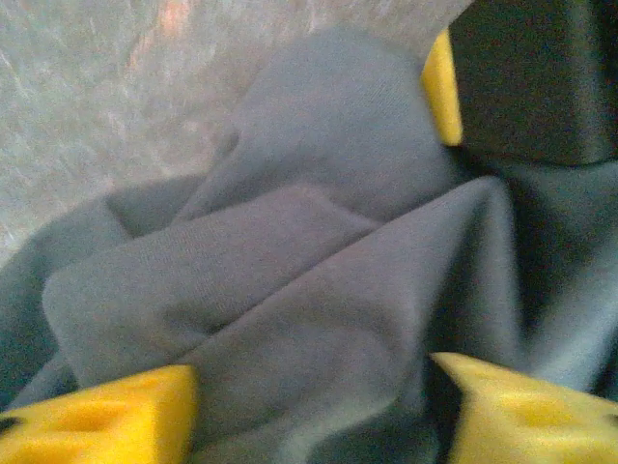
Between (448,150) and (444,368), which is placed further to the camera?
(448,150)

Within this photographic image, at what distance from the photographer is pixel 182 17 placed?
15.7 cm

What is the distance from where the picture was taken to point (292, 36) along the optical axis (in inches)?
6.75

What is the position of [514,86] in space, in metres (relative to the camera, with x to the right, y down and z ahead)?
(0.058, -0.040, 0.104)

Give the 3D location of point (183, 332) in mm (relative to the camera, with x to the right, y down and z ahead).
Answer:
(-32, 26, 99)

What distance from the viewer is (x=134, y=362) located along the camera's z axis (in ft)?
0.314

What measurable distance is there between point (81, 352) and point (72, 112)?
93 mm

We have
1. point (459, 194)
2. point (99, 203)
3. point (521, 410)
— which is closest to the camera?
point (521, 410)

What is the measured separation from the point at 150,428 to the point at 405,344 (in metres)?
0.062

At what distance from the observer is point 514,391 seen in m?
0.070

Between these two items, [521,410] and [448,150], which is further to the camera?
[448,150]

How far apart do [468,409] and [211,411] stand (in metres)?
0.061

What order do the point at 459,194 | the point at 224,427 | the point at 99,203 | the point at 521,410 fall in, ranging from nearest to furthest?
the point at 521,410
the point at 224,427
the point at 459,194
the point at 99,203

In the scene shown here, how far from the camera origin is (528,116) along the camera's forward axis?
10.2 centimetres

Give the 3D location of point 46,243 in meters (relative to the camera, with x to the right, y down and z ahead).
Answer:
(-0.088, 0.003, 0.128)

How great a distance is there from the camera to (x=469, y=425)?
0.073 meters

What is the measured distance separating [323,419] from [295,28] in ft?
0.525

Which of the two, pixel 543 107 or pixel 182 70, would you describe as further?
pixel 182 70

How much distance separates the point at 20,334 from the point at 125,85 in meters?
0.096

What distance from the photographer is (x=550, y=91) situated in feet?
0.317

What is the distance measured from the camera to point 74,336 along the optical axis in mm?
94

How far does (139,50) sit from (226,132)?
0.046 m

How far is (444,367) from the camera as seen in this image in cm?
8.7
